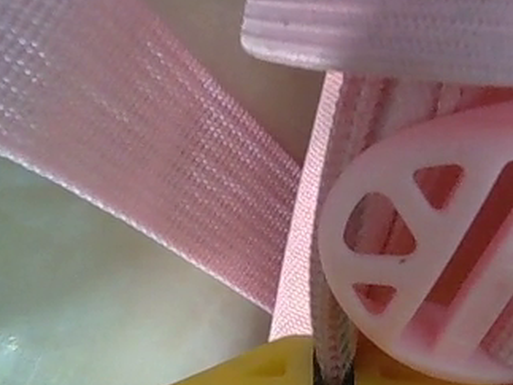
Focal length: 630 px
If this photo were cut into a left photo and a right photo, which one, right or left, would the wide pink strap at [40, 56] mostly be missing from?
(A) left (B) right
(B)
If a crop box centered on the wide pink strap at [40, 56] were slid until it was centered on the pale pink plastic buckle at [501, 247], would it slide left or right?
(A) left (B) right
(B)
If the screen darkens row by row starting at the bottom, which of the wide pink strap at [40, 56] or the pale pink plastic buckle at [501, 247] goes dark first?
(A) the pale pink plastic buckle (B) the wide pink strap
(A)
